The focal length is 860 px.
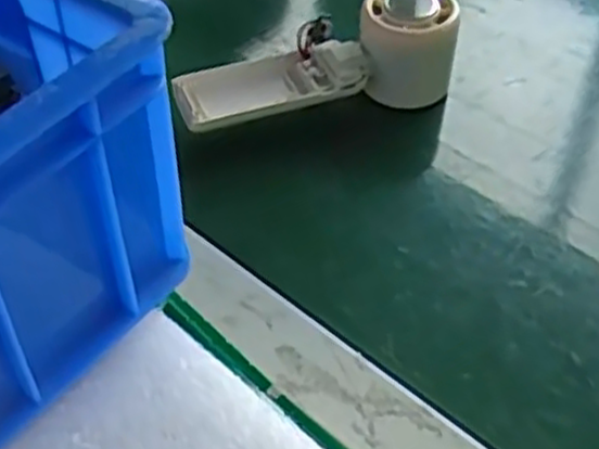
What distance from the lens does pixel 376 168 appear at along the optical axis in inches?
20.15

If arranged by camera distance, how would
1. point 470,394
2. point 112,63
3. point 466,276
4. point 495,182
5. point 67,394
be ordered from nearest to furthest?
point 112,63 < point 67,394 < point 470,394 < point 466,276 < point 495,182

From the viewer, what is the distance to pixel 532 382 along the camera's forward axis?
375mm

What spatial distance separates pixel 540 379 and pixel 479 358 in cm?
2.7

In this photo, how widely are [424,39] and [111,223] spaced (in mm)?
241

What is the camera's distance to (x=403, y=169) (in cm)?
50.7

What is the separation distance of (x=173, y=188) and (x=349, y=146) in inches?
8.05

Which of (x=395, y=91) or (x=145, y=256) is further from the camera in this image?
(x=395, y=91)

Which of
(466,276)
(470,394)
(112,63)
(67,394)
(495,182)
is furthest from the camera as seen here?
(495,182)

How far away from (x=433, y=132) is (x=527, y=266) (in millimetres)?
124

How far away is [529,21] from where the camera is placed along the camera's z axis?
22.53 inches

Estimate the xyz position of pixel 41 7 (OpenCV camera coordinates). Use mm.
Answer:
(-95, -80, 313)

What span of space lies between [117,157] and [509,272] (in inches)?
8.07

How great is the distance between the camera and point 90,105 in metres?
0.260

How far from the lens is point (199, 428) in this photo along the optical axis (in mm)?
313

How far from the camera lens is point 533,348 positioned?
15.27 inches

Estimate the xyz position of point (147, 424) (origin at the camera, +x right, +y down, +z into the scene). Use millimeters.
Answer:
(-56, 74, 317)

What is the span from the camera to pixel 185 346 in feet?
1.114

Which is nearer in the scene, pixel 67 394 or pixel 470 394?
pixel 67 394

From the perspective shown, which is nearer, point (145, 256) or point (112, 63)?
point (112, 63)

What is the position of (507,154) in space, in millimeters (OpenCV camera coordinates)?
(118, -40, 485)

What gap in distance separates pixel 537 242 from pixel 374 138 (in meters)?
0.130

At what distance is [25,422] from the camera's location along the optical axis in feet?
1.042
